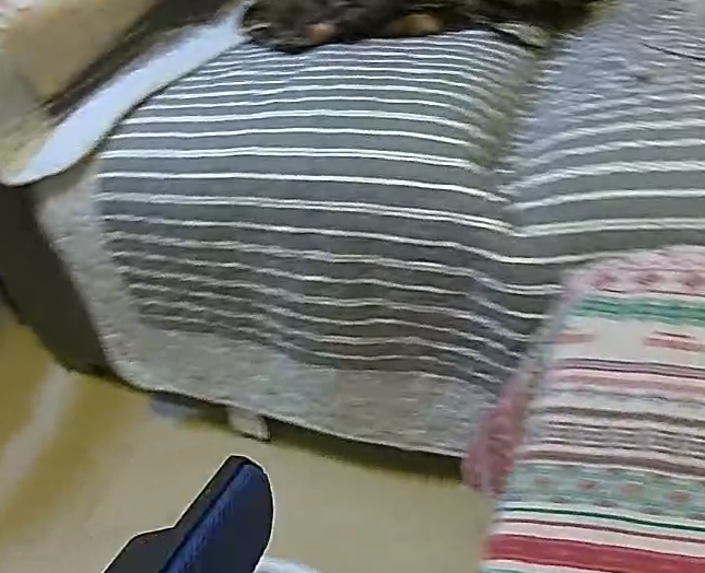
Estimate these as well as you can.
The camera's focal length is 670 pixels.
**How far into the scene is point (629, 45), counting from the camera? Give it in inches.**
23.1 in from the camera.

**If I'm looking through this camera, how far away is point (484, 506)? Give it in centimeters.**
It's 65.4 cm away.

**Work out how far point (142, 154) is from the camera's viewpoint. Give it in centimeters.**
62.4 cm, roughly.

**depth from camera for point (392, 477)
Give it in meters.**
It's 0.711 m away.

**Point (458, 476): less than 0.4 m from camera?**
no

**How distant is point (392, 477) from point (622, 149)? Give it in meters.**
Looks like 0.434 m.

